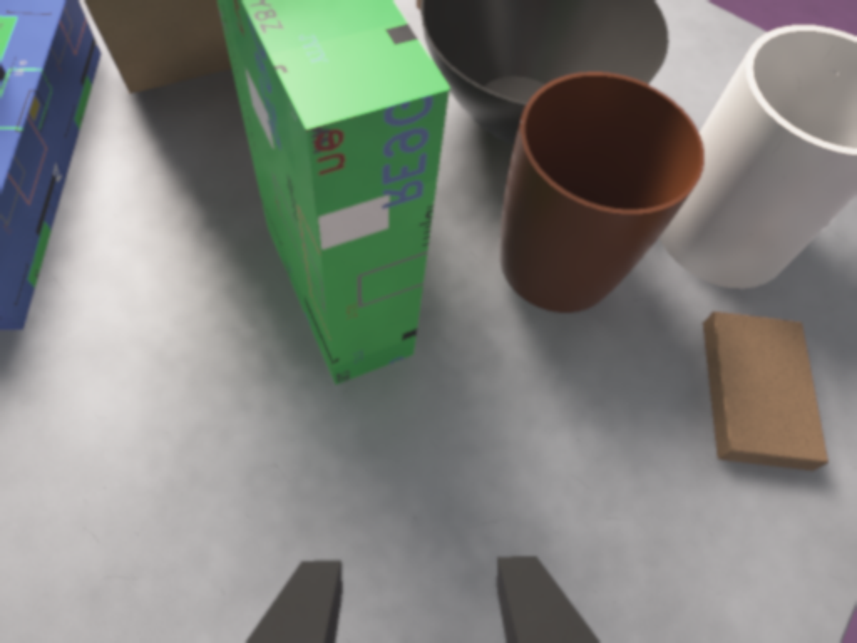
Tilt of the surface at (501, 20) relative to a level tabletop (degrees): 56
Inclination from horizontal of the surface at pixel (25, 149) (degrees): 89
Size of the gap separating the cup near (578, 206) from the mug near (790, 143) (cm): 2.4
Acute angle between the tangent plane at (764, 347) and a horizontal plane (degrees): 0
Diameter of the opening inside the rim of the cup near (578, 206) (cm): 7.7
